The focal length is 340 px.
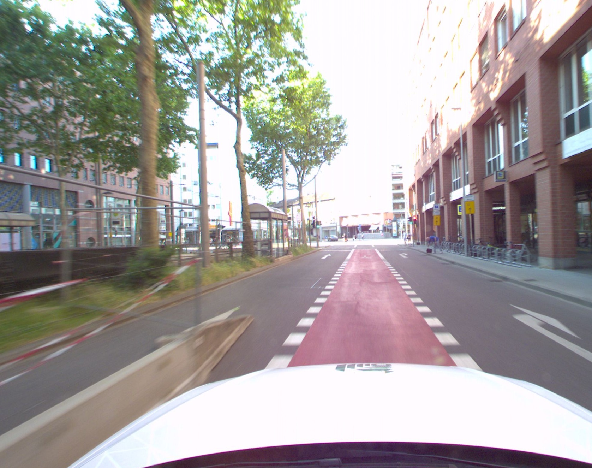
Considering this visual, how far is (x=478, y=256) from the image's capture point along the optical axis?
16672mm

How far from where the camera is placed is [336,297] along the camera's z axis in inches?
324

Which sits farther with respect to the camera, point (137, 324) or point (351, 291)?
point (351, 291)

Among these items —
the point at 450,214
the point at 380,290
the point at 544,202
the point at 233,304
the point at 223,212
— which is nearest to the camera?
the point at 233,304

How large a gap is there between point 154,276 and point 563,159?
13048mm

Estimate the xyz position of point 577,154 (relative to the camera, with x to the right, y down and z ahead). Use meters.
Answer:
(8.85, -2.48, 9.30)

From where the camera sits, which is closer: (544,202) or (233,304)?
(233,304)

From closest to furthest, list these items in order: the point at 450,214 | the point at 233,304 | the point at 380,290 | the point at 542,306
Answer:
the point at 542,306 → the point at 233,304 → the point at 380,290 → the point at 450,214

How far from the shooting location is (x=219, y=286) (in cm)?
1079

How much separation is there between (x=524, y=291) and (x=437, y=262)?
31.4 feet

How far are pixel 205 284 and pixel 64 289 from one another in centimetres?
374

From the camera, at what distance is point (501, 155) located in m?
15.8

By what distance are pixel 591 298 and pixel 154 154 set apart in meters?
10.7

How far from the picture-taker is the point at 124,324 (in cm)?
653

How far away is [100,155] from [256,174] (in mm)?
13771

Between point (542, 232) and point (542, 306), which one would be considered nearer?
point (542, 306)

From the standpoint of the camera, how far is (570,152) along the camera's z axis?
9489 mm

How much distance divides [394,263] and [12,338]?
14.7m

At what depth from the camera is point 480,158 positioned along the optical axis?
17.8 metres

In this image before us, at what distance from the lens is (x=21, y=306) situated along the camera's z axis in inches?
268

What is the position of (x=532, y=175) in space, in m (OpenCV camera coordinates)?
(9.78, -2.42, 12.55)

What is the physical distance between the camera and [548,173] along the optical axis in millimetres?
10731

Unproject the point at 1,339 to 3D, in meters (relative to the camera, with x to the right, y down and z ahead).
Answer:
(-3.78, 1.38, 5.34)
